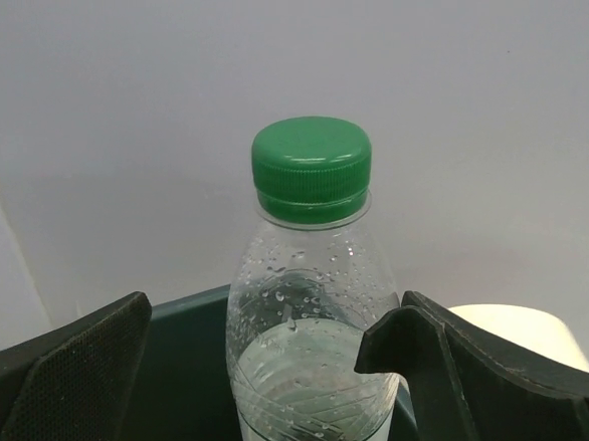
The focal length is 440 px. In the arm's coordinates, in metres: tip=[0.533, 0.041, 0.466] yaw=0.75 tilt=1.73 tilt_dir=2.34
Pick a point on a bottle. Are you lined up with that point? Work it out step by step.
Bottle: at (314, 291)
Going straight down, the gripper lands at: (271, 300)
Offset right in the picture: about 0.011 m
Offset up in the picture: about -0.013 m, ignoring height (the point only appears above the landing spot because of the viewpoint)
Picture right, in the arm's axes = (cos(yaw), sin(yaw)) = (cos(0.75), sin(0.75)) = (0.732, 0.682)
Picture up, in the arm's axes = (-sin(yaw), cos(yaw)) = (-0.682, 0.732)
Move = offset right * picture right + offset up * picture up = 0.011 * (0.732, 0.682) + (-0.013) * (-0.682, 0.732) = (0.017, -0.002) m
Goal = tip + move = (0.533, 0.041) + (0.017, -0.002) = (0.550, 0.039) m
Length of the move = sqrt(0.017^2 + (-0.002)^2) = 0.017 m
Lined up (within 0.02 m)? 0.017 < 0.02, so yes
